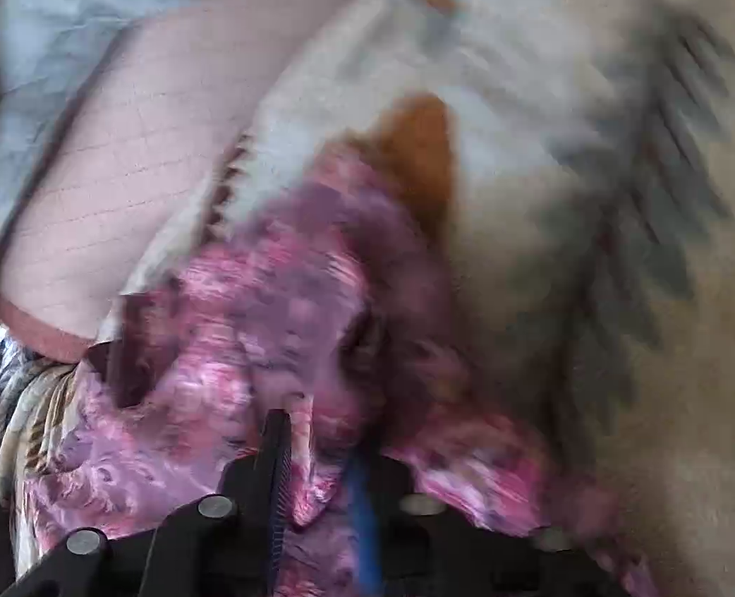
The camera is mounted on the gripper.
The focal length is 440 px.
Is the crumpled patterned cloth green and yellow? No, it's purple and pink.
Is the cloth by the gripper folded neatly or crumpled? It is crumpled.
Can you tell how far the garment seen at (232,320) is from the camera? Report lengths in mm. 175 mm
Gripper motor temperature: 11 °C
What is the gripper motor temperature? The gripper motor temperature is 11 °C.
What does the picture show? A black gripper is over a crumpled purple and pink patterned cloth, which lies on a pale fabric with a leafy print beside a pink quilted item.
